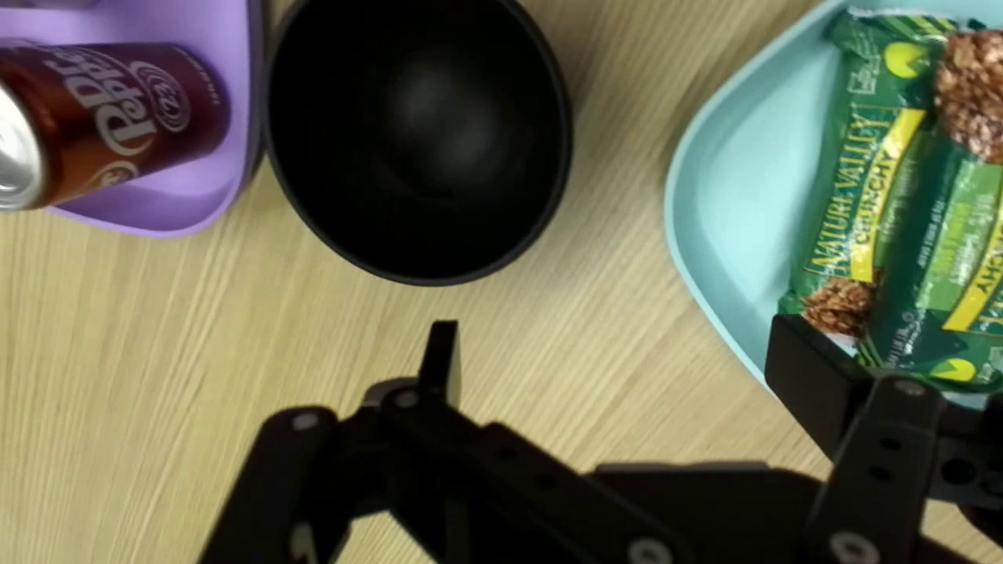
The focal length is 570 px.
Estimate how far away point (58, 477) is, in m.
0.437
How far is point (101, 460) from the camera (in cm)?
41.9
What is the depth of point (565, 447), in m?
0.329
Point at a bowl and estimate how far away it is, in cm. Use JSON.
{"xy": [415, 157], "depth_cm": 26.7}
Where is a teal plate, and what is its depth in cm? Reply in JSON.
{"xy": [729, 180], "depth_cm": 25.4}
